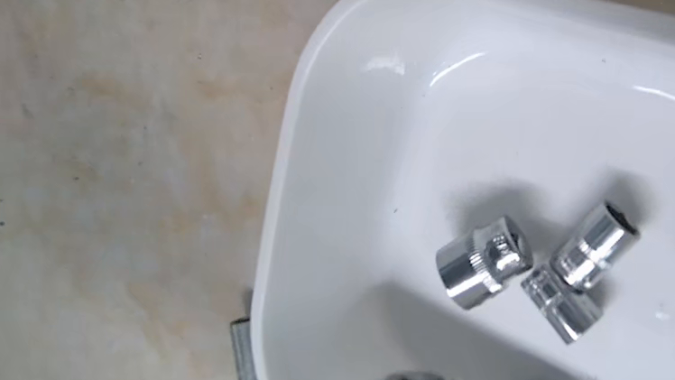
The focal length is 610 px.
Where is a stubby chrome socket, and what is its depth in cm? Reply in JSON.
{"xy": [485, 256], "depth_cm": 21.7}
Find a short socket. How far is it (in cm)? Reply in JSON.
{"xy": [569, 309], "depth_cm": 20.4}
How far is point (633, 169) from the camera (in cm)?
19.7
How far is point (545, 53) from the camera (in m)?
0.209
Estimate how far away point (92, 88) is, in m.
0.352
